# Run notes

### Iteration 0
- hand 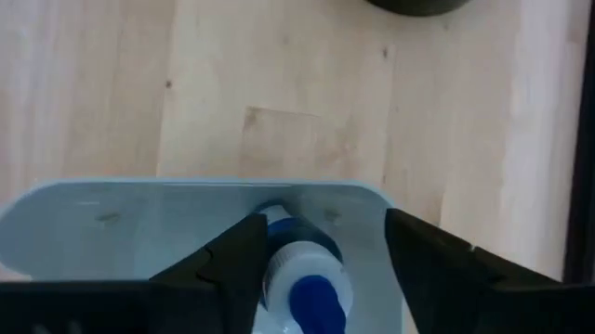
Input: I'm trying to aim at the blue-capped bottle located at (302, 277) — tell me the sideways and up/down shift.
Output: left by 9 mm; down by 7 mm

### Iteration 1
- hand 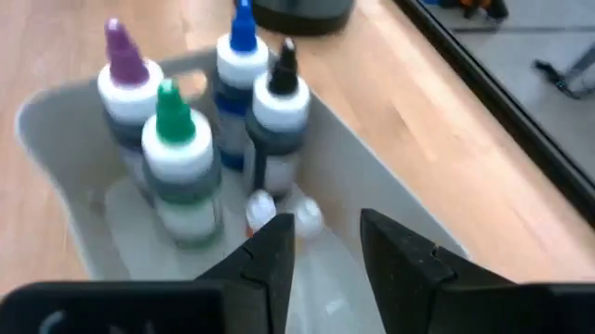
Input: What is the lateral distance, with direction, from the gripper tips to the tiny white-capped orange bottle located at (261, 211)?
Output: left by 32 mm
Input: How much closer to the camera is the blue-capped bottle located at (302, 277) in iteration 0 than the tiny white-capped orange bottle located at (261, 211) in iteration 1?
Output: 81 mm
